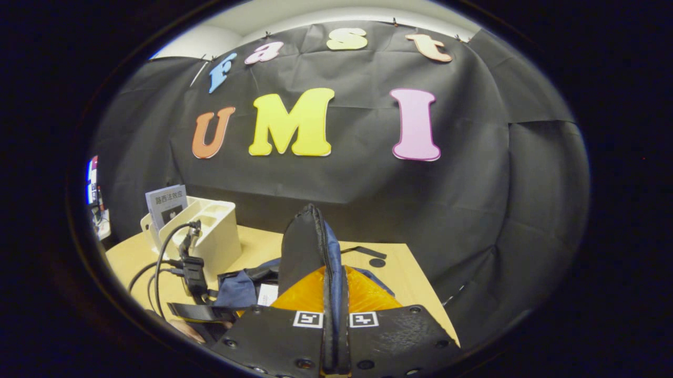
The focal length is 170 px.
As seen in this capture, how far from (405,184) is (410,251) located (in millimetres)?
290

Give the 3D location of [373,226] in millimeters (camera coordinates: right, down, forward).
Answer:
(146, 86, 613)

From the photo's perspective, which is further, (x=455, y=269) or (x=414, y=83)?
(x=455, y=269)

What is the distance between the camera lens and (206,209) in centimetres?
42.6

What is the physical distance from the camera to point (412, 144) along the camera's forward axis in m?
0.473

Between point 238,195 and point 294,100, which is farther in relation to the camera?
point 238,195

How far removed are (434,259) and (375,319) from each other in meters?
0.672

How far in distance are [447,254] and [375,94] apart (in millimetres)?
738

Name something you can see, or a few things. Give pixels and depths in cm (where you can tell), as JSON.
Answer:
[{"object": "grey book", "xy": [166, 205]}, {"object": "white bookshelf", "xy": [211, 230], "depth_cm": 33.9}]

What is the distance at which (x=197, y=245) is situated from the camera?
0.928 ft

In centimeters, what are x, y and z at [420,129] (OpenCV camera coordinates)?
(28.0, -27.1, 45.2)

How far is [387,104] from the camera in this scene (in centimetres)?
47.3

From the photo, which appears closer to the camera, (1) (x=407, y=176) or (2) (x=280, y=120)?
(1) (x=407, y=176)

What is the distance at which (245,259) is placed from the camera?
48.2 cm

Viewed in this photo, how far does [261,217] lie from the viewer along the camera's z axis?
0.680 metres

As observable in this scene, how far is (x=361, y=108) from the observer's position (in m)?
0.501

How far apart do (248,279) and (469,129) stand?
849 mm

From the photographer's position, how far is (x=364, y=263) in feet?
1.715
